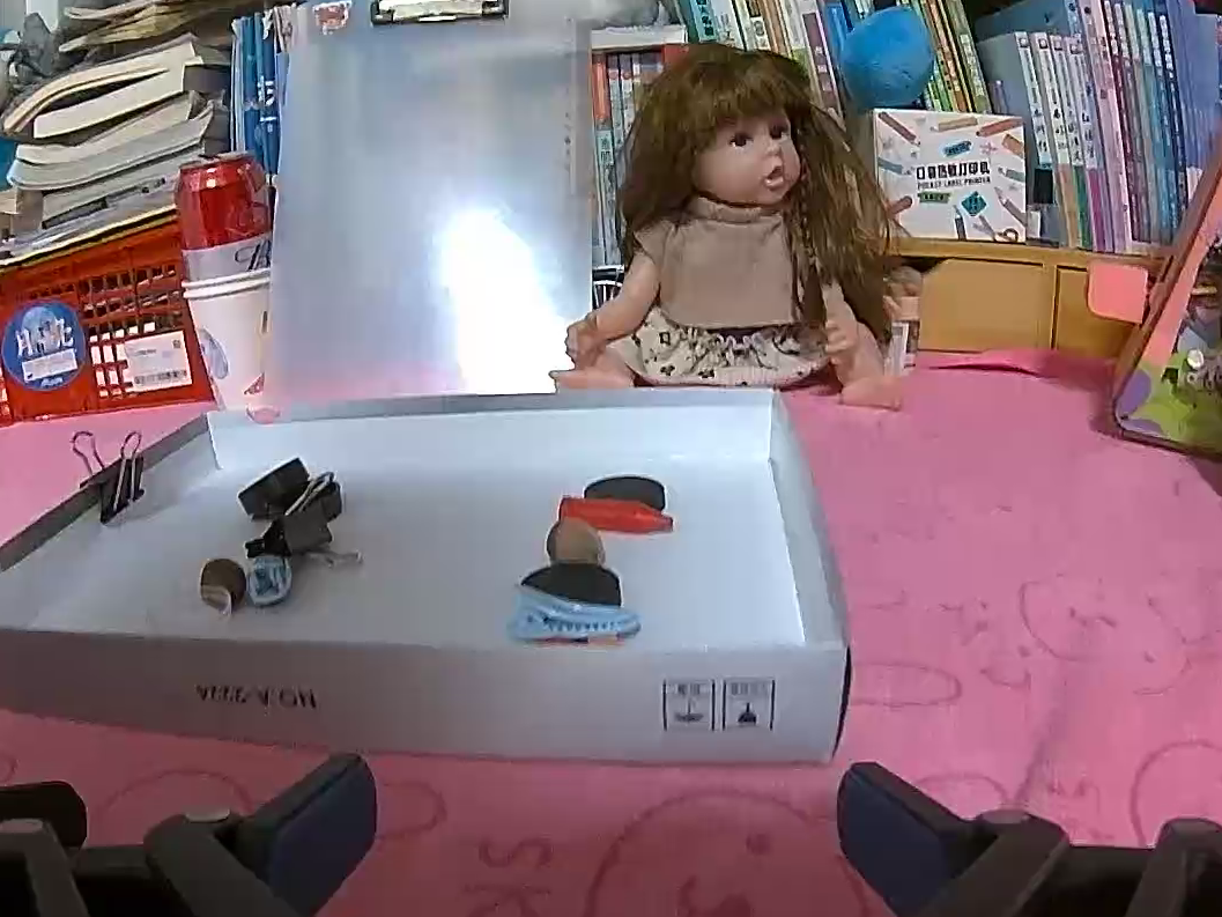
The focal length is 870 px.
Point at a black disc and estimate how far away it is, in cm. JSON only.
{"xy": [627, 489], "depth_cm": 36.1}
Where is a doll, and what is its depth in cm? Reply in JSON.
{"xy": [749, 213], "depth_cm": 50.1}
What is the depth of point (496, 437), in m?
0.416
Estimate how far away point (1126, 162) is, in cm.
54.9
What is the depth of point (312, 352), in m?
0.555
